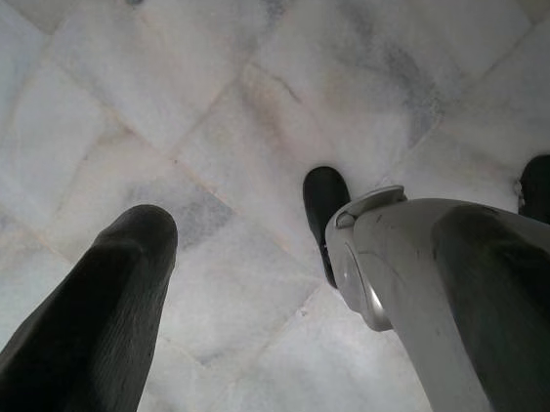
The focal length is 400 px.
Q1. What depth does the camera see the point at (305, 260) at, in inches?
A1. Approximately 24.1 in.

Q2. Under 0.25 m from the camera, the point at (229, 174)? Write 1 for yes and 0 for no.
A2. 0

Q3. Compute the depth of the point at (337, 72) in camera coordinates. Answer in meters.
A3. It's roughly 0.582 m from the lens.

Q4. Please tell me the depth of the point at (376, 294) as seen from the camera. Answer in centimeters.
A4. The depth is 21.4 cm.

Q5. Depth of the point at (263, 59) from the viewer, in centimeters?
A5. The depth is 58.7 cm.

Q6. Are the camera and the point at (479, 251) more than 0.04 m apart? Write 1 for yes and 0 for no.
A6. 1

